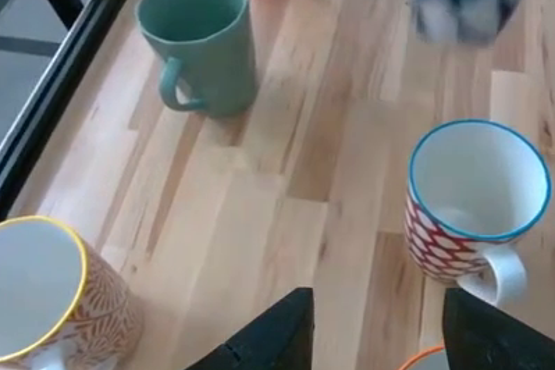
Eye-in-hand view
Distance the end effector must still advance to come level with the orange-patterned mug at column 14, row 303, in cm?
about 13.5 cm
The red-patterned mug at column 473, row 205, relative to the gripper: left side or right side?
right
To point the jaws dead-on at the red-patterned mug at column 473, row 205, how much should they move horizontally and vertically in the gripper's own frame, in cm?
right 8.2 cm / down 3.7 cm
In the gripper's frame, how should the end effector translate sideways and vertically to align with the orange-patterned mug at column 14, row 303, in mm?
left 204 mm / down 75 mm
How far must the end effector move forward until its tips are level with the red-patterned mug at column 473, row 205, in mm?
about 213 mm
